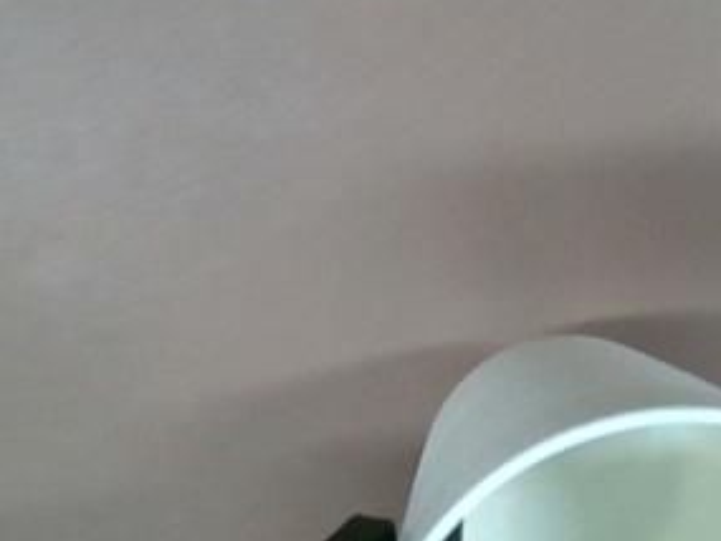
[request] What's the depth of the spot at pixel (588, 46) in this frame?
a: 34.6 inches b: 17.4 inches c: 8.7 inches d: 4.4 inches
[reply] c
[request] how far between the spot at pixel (588, 46) and the spot at pixel (292, 302)
a: 7.5 inches b: 3.6 inches c: 32.7 inches d: 15.7 inches
[reply] b
[request] How far back from the lens is the spot at pixel (461, 370)?
a: 4.5 inches b: 9.2 inches c: 18.6 inches d: 37.9 inches
[reply] b
[request] Guess how far the spot at pixel (201, 233) is from the lens.
a: 5.0 inches b: 31.3 inches c: 17.0 inches d: 9.2 inches
[reply] d
